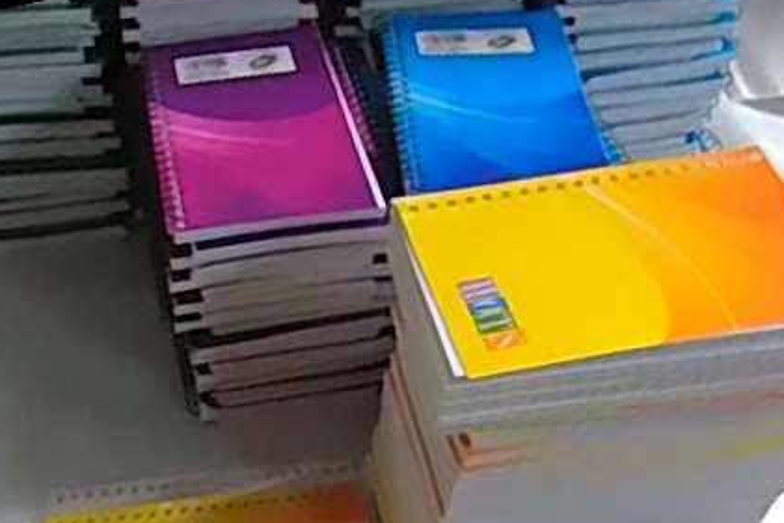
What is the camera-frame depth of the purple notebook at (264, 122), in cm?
43.9
